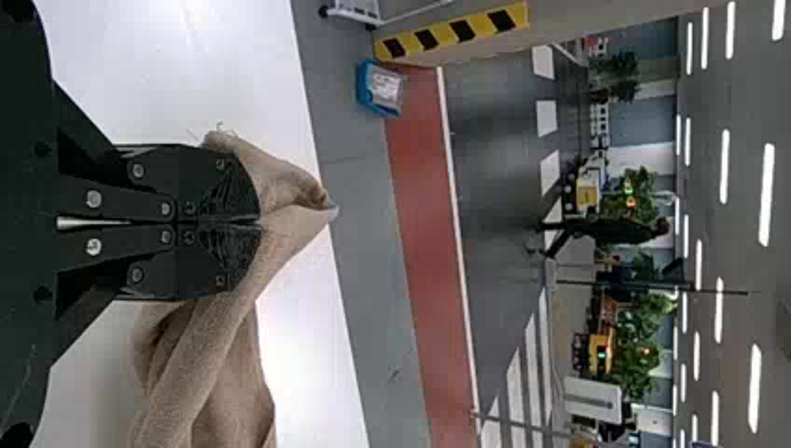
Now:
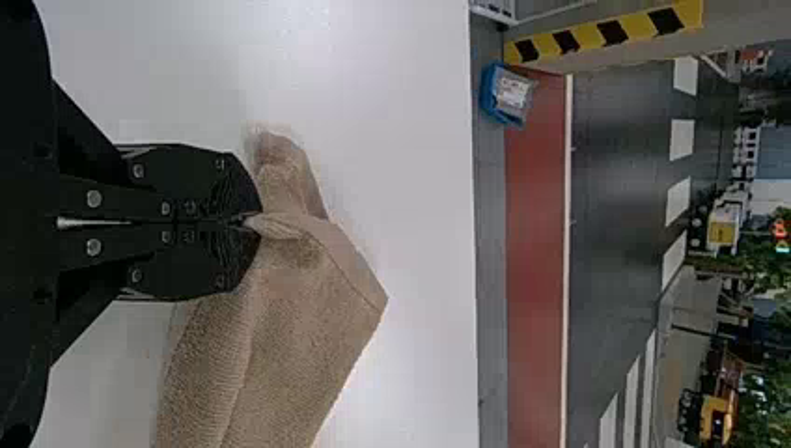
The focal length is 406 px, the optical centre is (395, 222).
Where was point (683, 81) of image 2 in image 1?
[541, 67]
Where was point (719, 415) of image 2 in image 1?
[601, 348]
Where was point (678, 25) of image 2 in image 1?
[511, 24]
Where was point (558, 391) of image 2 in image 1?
[466, 351]
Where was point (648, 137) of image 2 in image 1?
[517, 118]
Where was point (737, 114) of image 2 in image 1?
[589, 93]
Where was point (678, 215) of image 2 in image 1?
[552, 184]
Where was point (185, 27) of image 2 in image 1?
[63, 66]
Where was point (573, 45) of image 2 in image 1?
[433, 42]
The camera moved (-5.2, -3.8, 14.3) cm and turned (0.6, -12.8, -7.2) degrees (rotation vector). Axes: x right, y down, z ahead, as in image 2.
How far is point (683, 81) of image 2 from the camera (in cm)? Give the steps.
Match in image 1: (541, 67)
Lens distortion: small
With the camera's turn undone = (541, 67) rotated by (-0.6, 12.8, 7.2) degrees = (675, 81)
Disparity in x = 675 - 683 = -8 px, too small to triangulate
Depth ≈ 581.2 cm
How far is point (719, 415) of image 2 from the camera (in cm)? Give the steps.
Match in image 1: (601, 348)
Lens distortion: small
With the camera's turn undone = (601, 348) rotated by (-0.6, 12.8, 7.2) degrees = (711, 408)
Disparity in x = 711 - 719 = -8 px, too small to triangulate
Depth ≈ 689.3 cm
